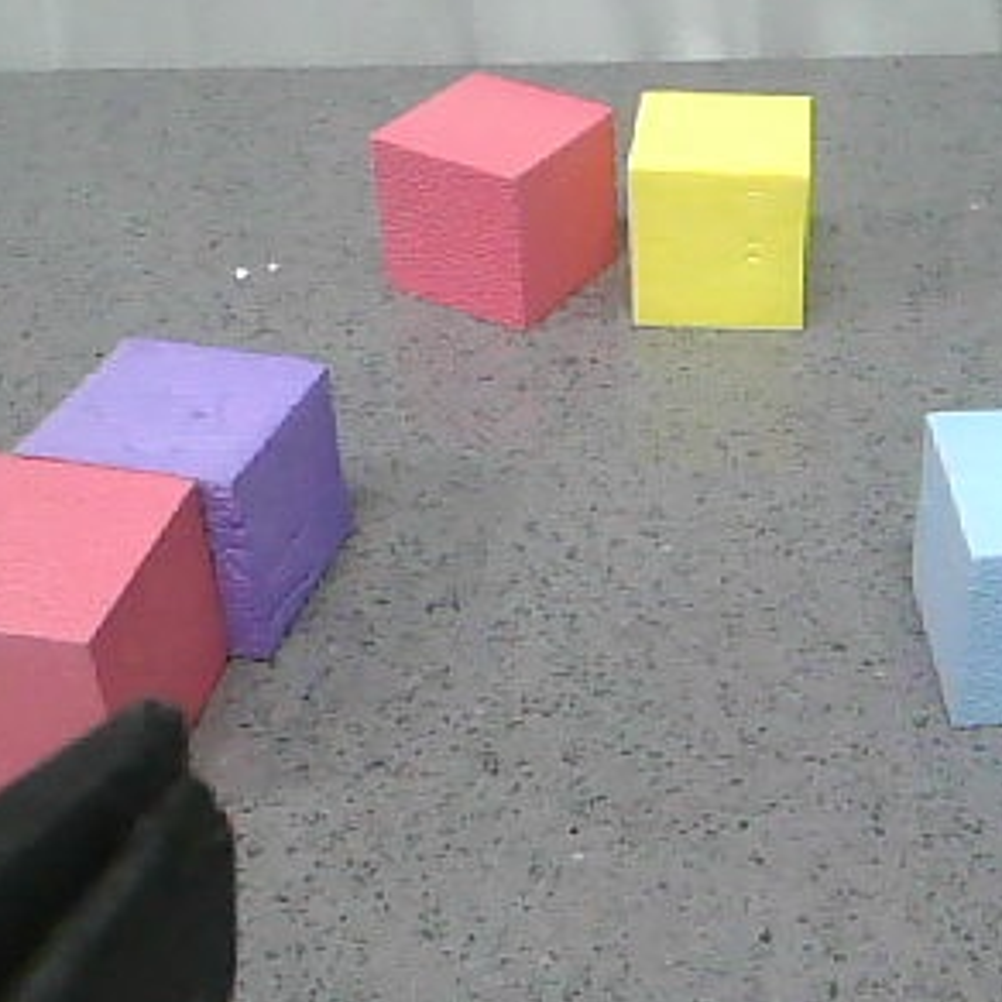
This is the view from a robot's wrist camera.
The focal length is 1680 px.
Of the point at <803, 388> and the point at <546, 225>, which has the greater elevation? the point at <546, 225>
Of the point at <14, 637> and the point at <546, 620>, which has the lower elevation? the point at <546, 620>
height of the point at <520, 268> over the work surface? approx. 2.5 cm
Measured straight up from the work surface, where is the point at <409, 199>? approx. 4.0 cm
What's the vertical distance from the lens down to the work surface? approx. 31.7 cm
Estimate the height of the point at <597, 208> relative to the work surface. approx. 2.7 cm
